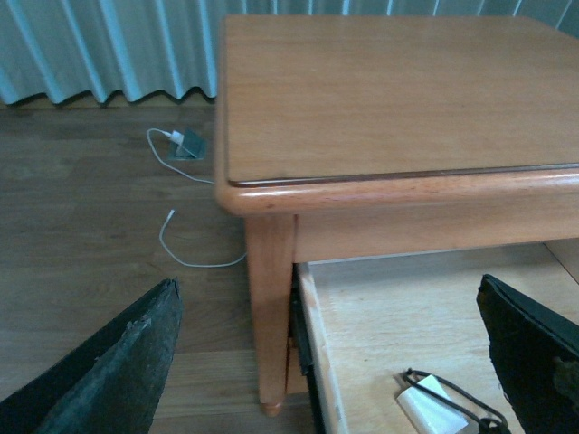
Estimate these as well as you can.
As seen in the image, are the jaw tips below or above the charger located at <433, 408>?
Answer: In the image, the jaw tips are above the charger located at <433, 408>.
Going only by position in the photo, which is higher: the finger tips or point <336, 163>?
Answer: In the photo, point <336, 163> appears higher than the finger tips.
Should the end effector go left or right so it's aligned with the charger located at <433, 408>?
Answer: Right, that's it.
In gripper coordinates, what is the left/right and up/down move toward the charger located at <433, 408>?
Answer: Go 11.7cm to the right and 22.5cm down.
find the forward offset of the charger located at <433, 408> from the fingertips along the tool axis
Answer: About 11.0cm.
